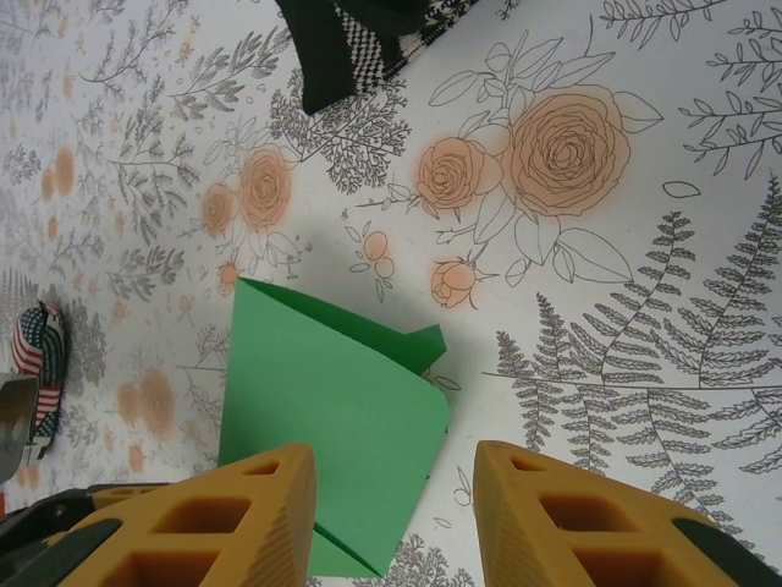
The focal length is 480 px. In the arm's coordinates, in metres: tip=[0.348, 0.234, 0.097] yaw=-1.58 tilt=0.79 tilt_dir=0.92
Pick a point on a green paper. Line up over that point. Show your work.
Green paper: pixel (324, 378)
Going straight down, the gripper lands at: (551, 391)
Offset right in the image ≈ -0.079 m
Offset up in the image ≈ -0.001 m
Image right, in the arm's axes = (cos(yaw), sin(yaw)) = (cos(-1.58), sin(-1.58)) = (-0.009, -1.000)
Image up, in the arm's axes = (-sin(yaw), cos(yaw)) = (1.000, -0.009)
Move = offset right × image right + offset up × image up = -0.079 × (-0.009, -1.000) + (-0.001) × (1.000, -0.009) = (0.000, 0.079) m
Goal = tip + move = (0.348, 0.234) + (0.000, 0.079) = (0.348, 0.313) m
Length of the move = √(0.000² + 0.079²) = 0.079 m
Lined up to begin with (within 0.02 m)? 0.079 ≥ 0.02, so no
